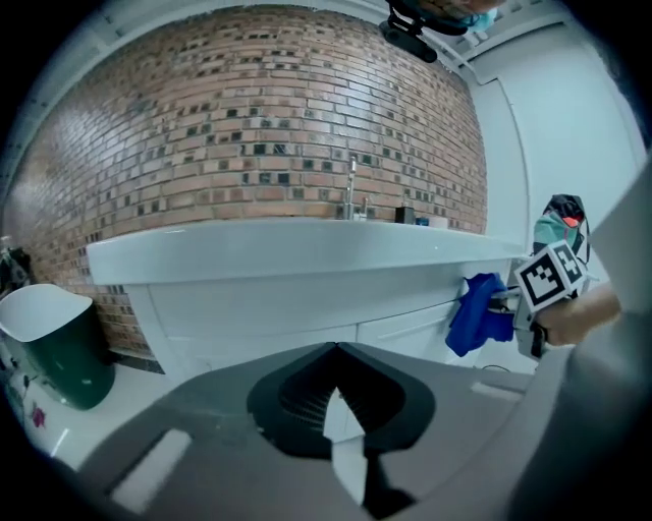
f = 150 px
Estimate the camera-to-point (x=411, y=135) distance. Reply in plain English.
Point (x=411, y=135) sits 62.8 cm from the camera.
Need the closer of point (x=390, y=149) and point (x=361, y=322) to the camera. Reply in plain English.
Of point (x=390, y=149) and point (x=361, y=322), the one in front from the camera's view is point (x=361, y=322).
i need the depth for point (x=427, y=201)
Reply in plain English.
Point (x=427, y=201) sits 75.1 cm from the camera.
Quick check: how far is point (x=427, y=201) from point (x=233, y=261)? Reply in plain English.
From point (x=427, y=201) to point (x=233, y=261) it is 95.9 cm.
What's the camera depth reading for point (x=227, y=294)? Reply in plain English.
From where the picture was taken, point (x=227, y=294) is about 15.8 cm away.
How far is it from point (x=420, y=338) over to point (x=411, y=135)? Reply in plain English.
A string stretched from point (x=420, y=338) to point (x=411, y=135) would measure 95.4 cm.
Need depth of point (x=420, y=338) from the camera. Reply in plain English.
The estimated depth of point (x=420, y=338) from the camera is 27.6 cm.
